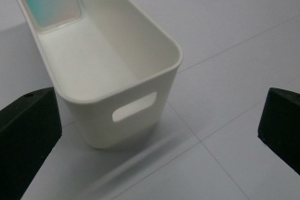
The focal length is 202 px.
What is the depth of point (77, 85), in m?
0.25
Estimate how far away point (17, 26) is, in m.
0.31
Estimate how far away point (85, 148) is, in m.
0.21
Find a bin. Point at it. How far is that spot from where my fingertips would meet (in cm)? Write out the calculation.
Where the fingertips would meet: pixel (155, 102), depth ≈ 10.8 cm
Bin: pixel (103, 70), depth ≈ 26.5 cm
Forward = object depth - fingertip depth = 26.5 - 10.8 = 15.7 cm
Right of the fingertips ≈ -6.2 cm
Down from the fingertips ≈ -5.0 cm
Total distance = √(forward² + right² + down²) = √(15.7² + (-6.2)² + (-5.0)²) = 17.6 cm
